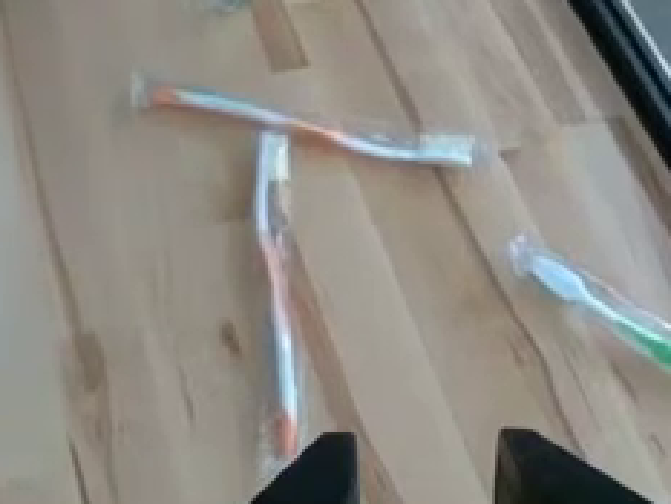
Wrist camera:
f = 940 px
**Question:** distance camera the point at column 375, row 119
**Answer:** around 54.8 cm

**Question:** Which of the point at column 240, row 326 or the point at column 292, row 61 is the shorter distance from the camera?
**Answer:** the point at column 240, row 326

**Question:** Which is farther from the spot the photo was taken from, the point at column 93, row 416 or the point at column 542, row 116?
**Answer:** the point at column 542, row 116

